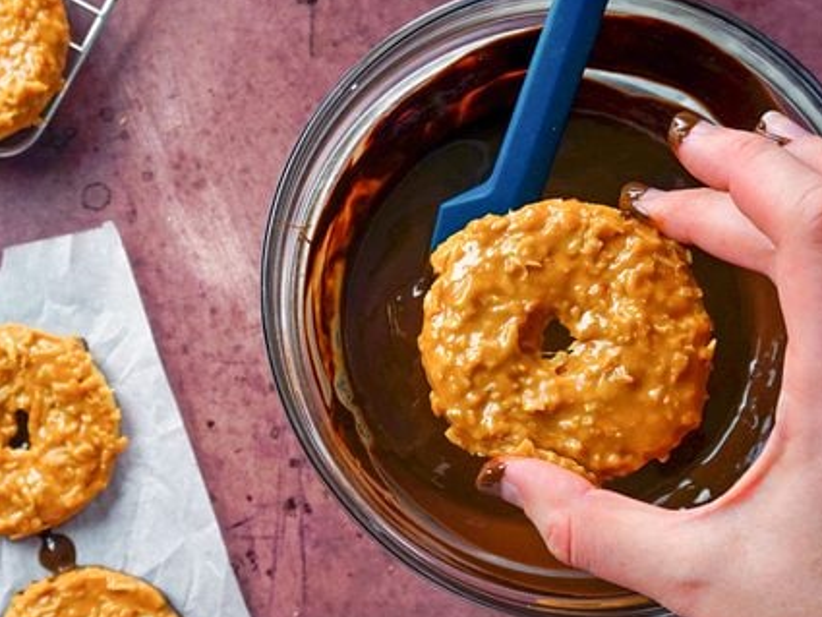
The ring-shaped cookie seen at (602,354) is roughly 7.0 centimetres across.
